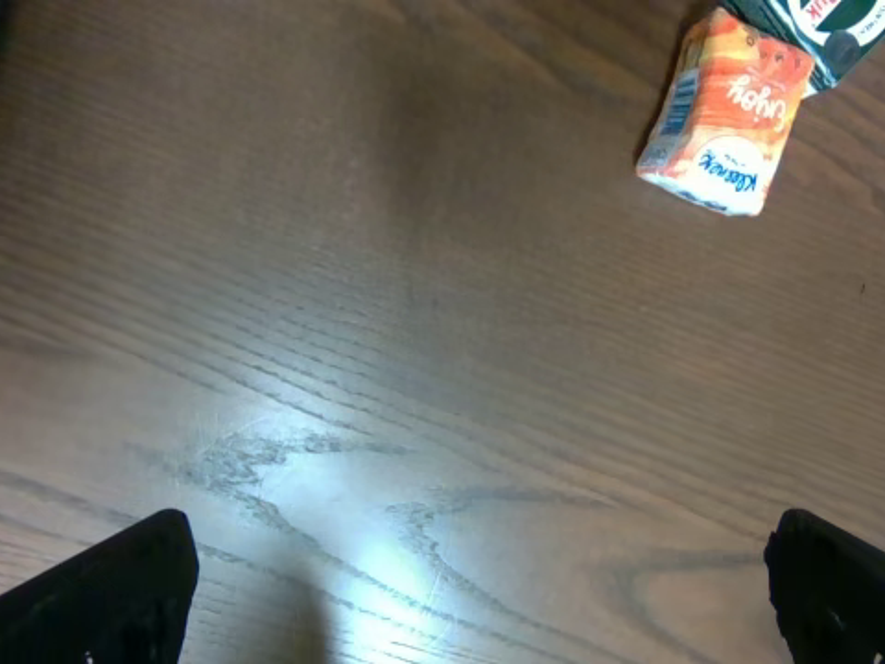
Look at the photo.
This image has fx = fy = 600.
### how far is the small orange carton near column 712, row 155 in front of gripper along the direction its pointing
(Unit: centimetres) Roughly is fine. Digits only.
19

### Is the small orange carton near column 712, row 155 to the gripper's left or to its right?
right

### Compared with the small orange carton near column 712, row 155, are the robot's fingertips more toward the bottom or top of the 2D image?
bottom

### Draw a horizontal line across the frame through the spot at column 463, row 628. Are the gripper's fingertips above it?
yes

